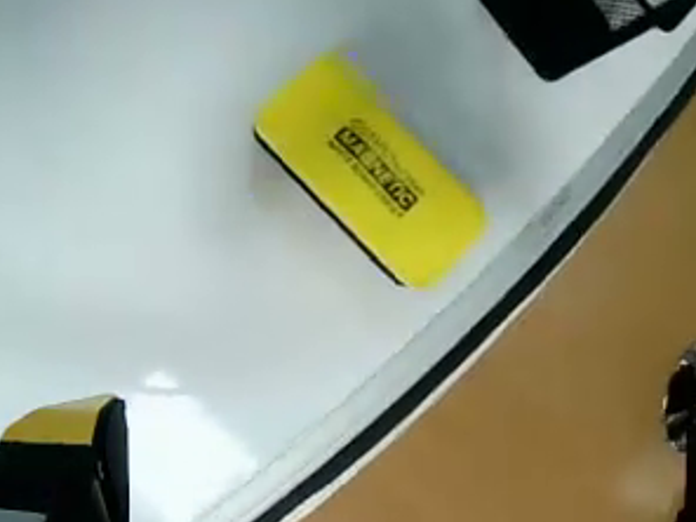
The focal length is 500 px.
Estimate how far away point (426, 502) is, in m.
1.01
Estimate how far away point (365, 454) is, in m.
0.23
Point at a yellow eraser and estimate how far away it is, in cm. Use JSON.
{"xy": [412, 217], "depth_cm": 21.8}
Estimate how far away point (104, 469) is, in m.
0.07
